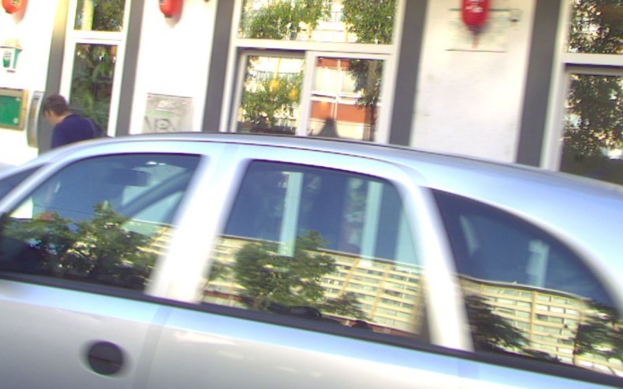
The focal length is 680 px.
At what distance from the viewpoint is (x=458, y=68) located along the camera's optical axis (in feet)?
20.2

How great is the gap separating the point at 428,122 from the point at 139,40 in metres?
3.20

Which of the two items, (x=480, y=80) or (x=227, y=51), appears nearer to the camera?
(x=480, y=80)

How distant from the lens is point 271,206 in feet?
7.09

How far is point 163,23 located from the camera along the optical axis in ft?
23.6

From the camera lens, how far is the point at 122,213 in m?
3.74

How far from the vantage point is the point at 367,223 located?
2100mm

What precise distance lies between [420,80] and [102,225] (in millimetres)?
3417

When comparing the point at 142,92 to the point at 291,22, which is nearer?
the point at 142,92

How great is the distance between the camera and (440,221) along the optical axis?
6.33 feet

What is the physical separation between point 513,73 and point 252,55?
8.37 feet

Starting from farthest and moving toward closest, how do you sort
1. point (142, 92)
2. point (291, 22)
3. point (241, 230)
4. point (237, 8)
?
point (291, 22) > point (142, 92) > point (237, 8) > point (241, 230)

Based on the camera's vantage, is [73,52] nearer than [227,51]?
No

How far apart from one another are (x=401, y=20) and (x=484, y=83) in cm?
93

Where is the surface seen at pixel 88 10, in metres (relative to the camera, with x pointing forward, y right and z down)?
(7.90, -2.68, -2.13)

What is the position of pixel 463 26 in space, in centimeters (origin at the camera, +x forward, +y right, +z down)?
(611, 131, -142)

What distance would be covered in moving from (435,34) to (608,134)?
17.8 feet

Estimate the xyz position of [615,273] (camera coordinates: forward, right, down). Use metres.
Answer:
(1.83, 0.76, 0.19)

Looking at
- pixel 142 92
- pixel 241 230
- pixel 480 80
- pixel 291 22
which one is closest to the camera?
pixel 241 230

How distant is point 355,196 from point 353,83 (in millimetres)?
10301

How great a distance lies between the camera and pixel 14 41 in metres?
7.82

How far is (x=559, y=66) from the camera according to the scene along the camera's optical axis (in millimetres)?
5874

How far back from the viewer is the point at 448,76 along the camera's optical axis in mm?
6165
